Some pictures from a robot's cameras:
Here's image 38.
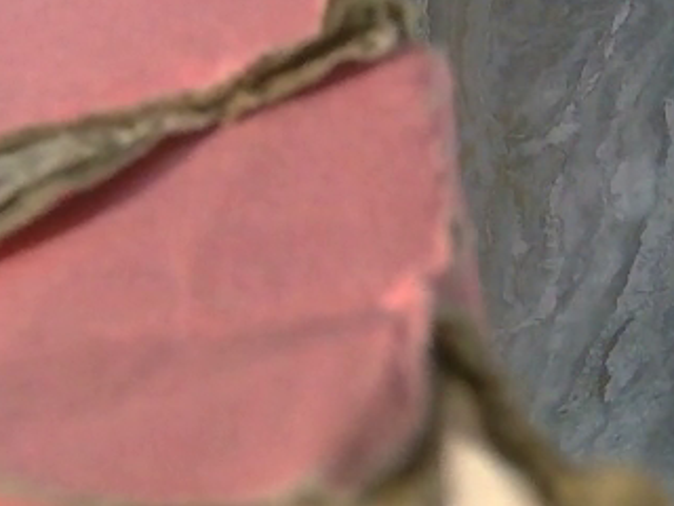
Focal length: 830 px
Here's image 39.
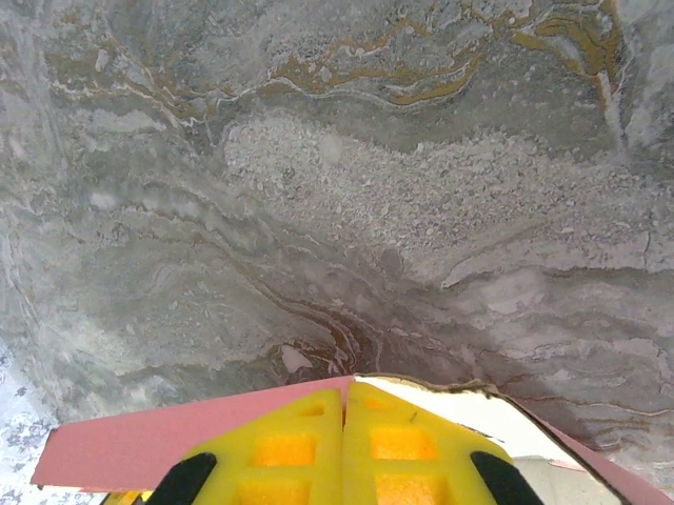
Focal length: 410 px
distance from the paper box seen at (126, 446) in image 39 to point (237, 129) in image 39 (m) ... 0.15
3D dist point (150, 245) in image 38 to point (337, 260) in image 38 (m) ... 0.01
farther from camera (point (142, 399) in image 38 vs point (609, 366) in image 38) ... point (609, 366) in image 38
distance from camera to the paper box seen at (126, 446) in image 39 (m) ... 0.16
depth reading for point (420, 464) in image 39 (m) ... 0.06
